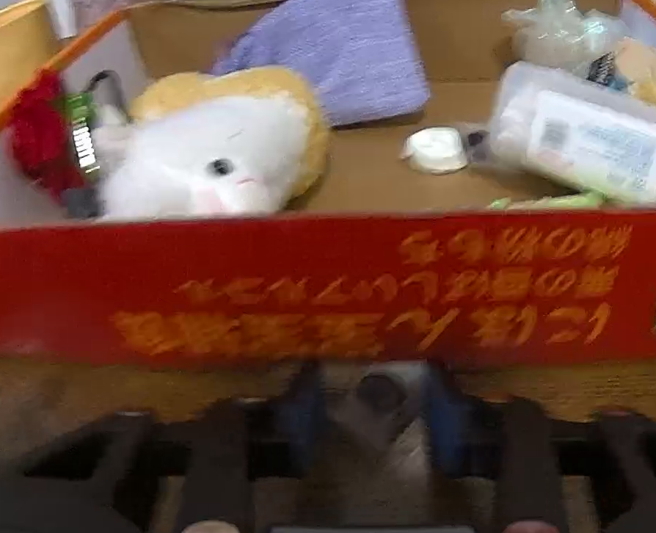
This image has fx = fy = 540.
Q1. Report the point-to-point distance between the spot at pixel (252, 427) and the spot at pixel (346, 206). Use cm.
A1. 17

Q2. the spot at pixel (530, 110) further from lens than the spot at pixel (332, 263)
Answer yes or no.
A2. yes

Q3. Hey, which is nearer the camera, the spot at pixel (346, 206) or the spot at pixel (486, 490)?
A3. spot at pixel (486, 490)

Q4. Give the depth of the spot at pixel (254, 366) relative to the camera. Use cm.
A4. 18

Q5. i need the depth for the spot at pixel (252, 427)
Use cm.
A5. 9

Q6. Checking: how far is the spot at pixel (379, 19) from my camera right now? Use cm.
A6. 28

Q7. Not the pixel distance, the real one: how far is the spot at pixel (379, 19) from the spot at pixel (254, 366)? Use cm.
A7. 20

